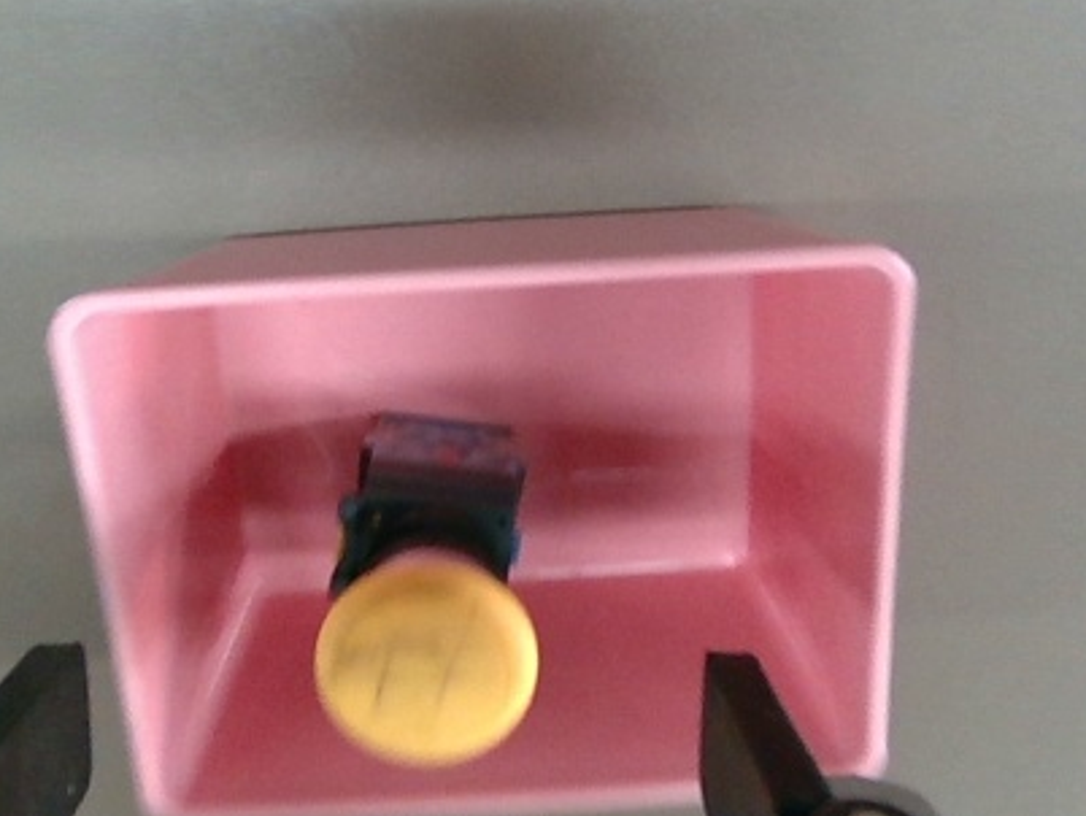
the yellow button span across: 3.8 centimeters.
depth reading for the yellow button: 17.8 centimeters.
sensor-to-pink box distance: 25.5 centimeters.
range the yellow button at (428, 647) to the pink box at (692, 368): 10.7 centimeters.
